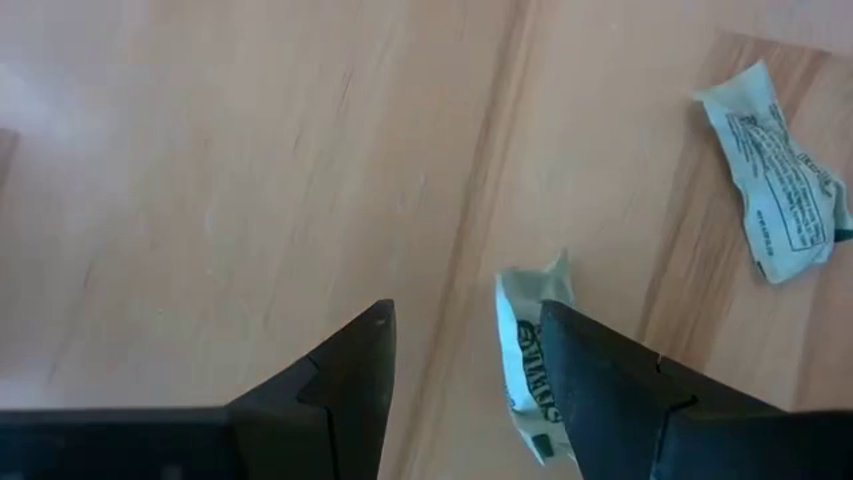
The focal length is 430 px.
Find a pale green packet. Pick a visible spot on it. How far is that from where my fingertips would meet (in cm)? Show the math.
Where the fingertips would meet: pixel (470, 319), depth ≈ 11.0 cm
Pale green packet: pixel (797, 219), depth ≈ 11.4 cm
Ahead = object depth - fingertip depth = 11.4 - 11.0 = 0.4 cm
Right of the fingertips ≈ 8.8 cm
Down from the fingertips ≈ -2.6 cm
Straight-line distance = sqrt(ahead^2 + right^2 + down^2) = sqrt(0.4^2 + 8.8^2 + (-2.6)^2) = 9.2 cm
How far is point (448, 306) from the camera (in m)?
0.123
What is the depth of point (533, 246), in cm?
12.2
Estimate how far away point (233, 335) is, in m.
0.126
